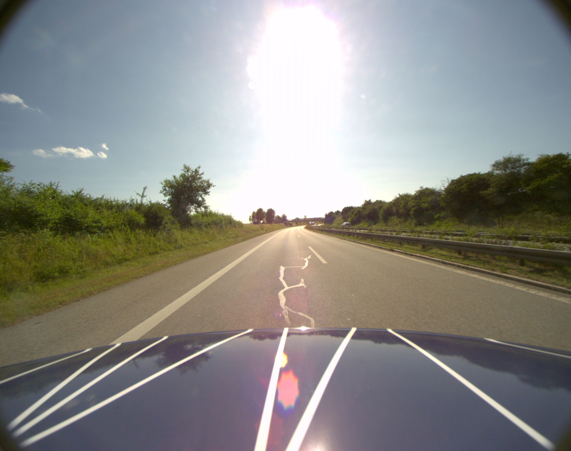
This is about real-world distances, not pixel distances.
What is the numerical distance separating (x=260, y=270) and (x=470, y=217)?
3225 centimetres

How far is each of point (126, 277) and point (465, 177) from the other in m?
40.0

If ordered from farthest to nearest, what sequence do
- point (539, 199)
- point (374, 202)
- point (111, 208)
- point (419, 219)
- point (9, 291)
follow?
point (374, 202) → point (419, 219) → point (539, 199) → point (111, 208) → point (9, 291)

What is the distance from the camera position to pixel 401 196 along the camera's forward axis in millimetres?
45787

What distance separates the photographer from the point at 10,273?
649 cm

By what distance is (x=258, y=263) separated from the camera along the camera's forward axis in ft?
29.1

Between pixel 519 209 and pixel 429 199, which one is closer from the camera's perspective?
pixel 519 209

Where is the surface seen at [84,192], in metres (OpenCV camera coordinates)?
(-11.89, -2.08, 11.79)

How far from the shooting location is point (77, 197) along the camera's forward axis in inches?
462

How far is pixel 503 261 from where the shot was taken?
5637mm

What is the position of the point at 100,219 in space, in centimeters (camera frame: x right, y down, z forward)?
(-1065, -49, 1147)

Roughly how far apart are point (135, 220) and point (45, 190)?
14.1 feet

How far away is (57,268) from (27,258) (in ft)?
2.74

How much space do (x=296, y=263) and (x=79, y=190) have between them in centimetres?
1328

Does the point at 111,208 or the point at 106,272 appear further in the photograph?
the point at 111,208

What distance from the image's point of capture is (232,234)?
32.0 meters

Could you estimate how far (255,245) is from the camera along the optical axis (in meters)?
16.5

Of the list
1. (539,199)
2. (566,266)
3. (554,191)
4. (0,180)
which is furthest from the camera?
(539,199)

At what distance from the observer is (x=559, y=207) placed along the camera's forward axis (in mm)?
18184

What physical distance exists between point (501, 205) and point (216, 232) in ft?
117

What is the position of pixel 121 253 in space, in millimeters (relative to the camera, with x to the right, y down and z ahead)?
(-8937, 1402, 10848)

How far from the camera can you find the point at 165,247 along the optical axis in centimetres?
1433

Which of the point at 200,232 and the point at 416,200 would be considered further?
the point at 416,200
